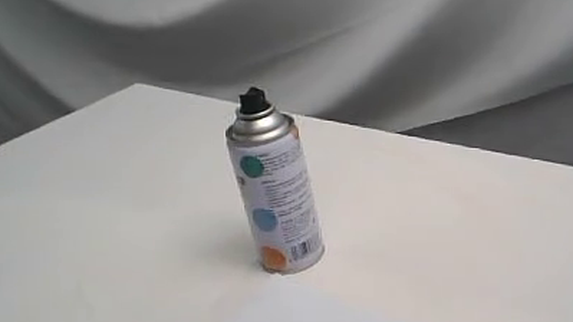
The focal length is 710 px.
Input: What is the distance between the camera and the spray can at 264,147? In cm, please.
Output: 56.1 centimetres.
Input: Find the true width of the spray can at 264,147. In cm, please.
Output: 5.7 centimetres.
Input: what length is the spray can at 264,147
In cm, please.
Output: 16.1 centimetres.
